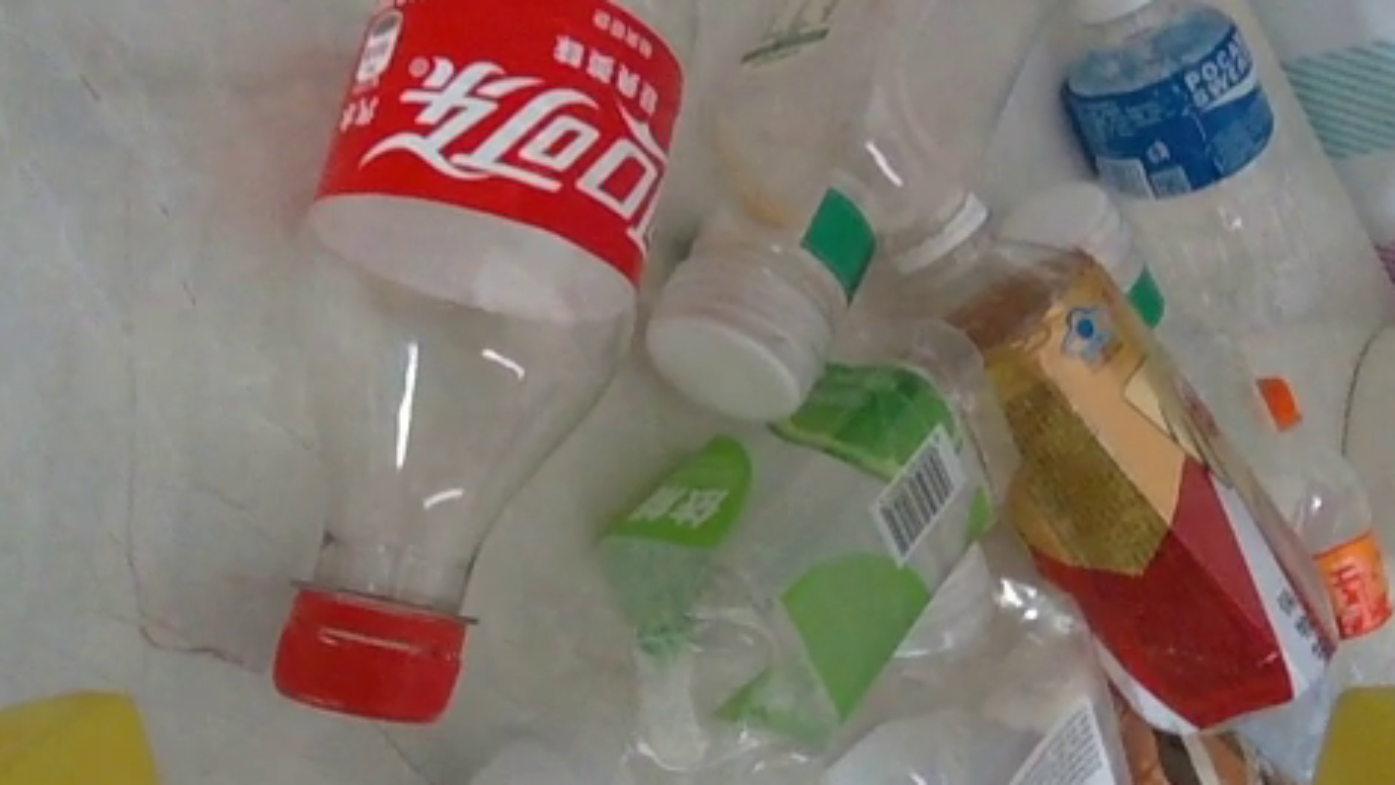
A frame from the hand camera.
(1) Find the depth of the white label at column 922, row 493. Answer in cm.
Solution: The camera is 26.8 centimeters from the white label at column 922, row 493.
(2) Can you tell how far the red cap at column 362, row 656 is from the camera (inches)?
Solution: Estimated at 7.3 inches.
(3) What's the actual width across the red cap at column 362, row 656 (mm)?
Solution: I'd say 18 millimeters.
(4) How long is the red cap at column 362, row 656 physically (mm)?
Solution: around 29 millimeters
